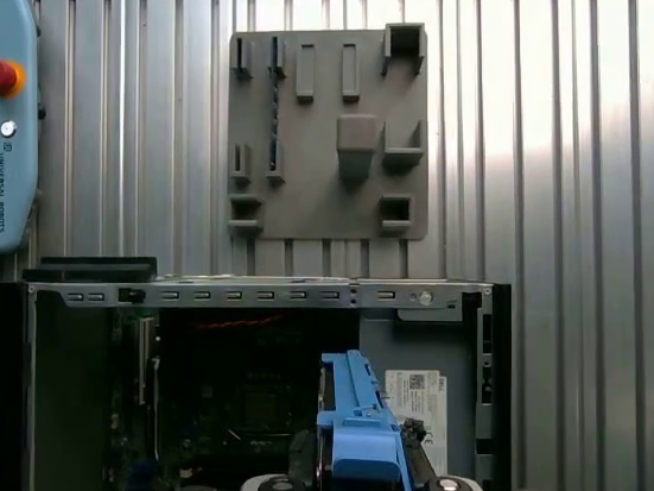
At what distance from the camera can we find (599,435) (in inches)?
18.20

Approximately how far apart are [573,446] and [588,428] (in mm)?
23

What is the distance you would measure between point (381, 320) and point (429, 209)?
0.192m

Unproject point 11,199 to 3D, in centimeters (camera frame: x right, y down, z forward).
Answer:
(-31.4, -4.6, 46.3)

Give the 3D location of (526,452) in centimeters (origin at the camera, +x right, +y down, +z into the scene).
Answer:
(20.2, 20.9, 46.5)

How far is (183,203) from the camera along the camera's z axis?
1.629ft

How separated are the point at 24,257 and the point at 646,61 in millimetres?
682

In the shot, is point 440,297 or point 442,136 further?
point 442,136

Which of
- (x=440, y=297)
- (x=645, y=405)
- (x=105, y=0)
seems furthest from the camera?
(x=105, y=0)

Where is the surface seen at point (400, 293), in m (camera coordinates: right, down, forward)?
(0.049, 0.032, 0.314)

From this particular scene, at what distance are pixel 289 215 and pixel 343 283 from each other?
0.596 feet

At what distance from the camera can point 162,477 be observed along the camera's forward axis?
466mm

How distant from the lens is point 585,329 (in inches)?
18.45

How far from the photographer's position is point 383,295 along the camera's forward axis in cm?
31.5

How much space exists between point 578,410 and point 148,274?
429 mm

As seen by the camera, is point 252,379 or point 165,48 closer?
point 252,379

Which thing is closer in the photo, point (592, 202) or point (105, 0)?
point (592, 202)

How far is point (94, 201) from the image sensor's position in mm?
503

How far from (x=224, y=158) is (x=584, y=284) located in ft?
1.282

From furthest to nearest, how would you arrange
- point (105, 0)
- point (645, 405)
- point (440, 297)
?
point (105, 0) > point (645, 405) > point (440, 297)

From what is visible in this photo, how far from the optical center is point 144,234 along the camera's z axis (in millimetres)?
497

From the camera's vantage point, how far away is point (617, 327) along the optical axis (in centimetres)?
46.7

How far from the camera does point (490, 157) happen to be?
1.584ft
